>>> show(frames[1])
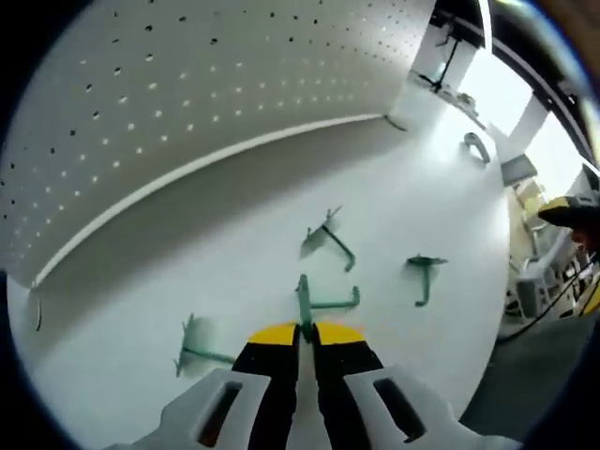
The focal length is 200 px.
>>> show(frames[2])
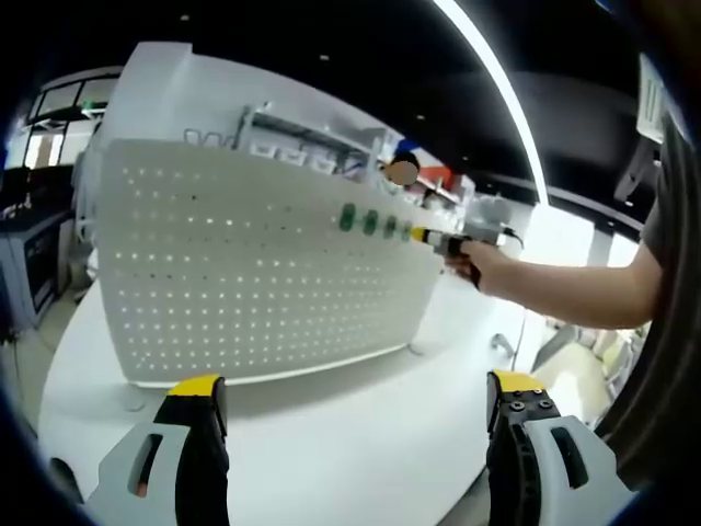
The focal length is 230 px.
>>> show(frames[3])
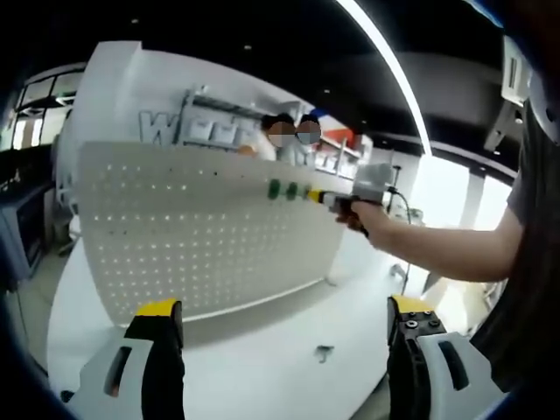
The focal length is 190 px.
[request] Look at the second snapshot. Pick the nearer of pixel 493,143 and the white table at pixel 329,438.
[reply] the white table at pixel 329,438
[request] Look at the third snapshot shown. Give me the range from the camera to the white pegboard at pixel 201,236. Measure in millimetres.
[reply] 313 mm
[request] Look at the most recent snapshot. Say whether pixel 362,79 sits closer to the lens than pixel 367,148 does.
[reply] yep
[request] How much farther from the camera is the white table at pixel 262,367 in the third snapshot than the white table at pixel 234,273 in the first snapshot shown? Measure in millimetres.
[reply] 143 mm
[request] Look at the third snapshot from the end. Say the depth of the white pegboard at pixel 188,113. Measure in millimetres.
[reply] 132 mm
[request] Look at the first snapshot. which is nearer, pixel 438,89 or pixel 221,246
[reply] pixel 221,246
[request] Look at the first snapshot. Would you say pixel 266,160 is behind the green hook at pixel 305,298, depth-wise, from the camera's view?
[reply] yep
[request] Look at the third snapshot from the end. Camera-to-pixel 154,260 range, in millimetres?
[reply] 125 mm
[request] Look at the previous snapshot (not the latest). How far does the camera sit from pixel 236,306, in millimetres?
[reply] 306 mm
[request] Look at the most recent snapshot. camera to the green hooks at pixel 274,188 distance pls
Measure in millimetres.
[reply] 379 mm
